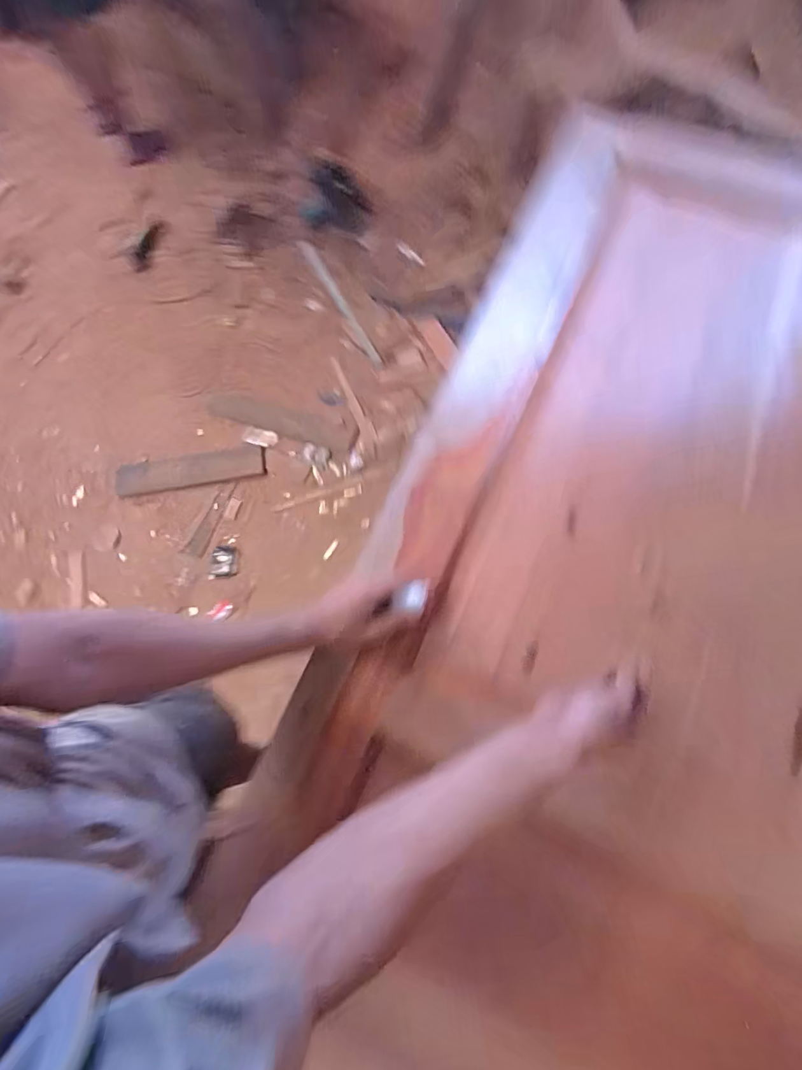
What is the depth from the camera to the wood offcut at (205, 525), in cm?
158.2
